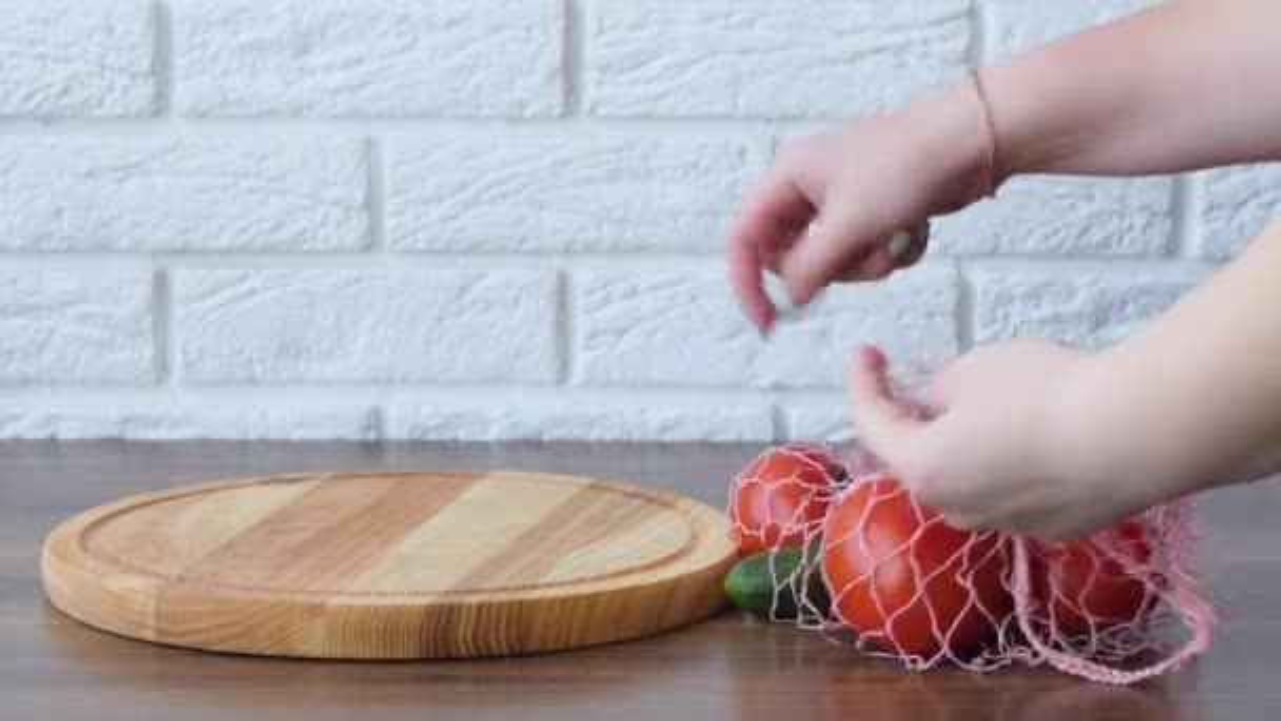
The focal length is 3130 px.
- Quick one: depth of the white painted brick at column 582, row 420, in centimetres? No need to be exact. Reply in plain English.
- Seen from the camera, the white painted brick at column 582, row 420 lies at a depth of 186 cm.
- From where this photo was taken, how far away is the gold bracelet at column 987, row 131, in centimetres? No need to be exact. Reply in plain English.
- The z-distance from the camera to the gold bracelet at column 987, row 131 is 125 cm.
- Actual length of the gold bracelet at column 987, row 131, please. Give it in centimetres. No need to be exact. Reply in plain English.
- The true length of the gold bracelet at column 987, row 131, not its pixel size, is 5 cm.
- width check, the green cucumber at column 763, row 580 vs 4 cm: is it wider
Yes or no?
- No
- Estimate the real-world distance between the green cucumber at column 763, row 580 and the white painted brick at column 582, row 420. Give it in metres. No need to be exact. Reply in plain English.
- The estimated distance from the white painted brick at column 582, row 420 to the green cucumber at column 763, row 580 is 0.53 m.
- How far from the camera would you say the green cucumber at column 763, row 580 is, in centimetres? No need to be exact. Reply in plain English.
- The z-distance from the camera to the green cucumber at column 763, row 580 is 134 cm.
